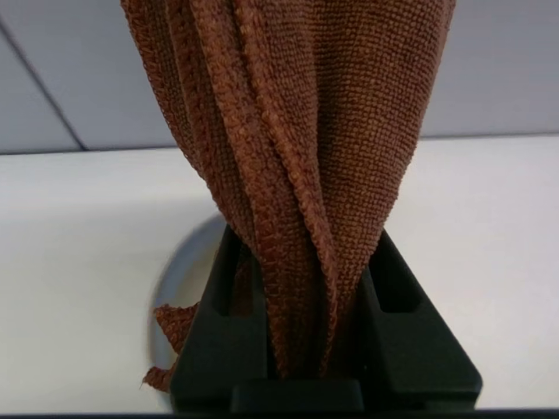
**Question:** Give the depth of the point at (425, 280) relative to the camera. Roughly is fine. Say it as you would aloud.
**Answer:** Twenty-six centimetres

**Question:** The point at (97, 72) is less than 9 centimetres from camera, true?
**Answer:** No

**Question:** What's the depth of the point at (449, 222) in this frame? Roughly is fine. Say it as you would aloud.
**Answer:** Twenty-eight centimetres

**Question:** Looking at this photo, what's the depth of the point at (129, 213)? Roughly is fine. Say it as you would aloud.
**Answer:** Twenty-six centimetres

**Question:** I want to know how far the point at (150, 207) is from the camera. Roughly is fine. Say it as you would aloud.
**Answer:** Twenty-seven centimetres

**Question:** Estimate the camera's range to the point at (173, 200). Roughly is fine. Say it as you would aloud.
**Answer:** Twenty-seven centimetres

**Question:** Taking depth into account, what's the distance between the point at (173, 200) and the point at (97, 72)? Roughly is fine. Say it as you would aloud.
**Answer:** Ten centimetres

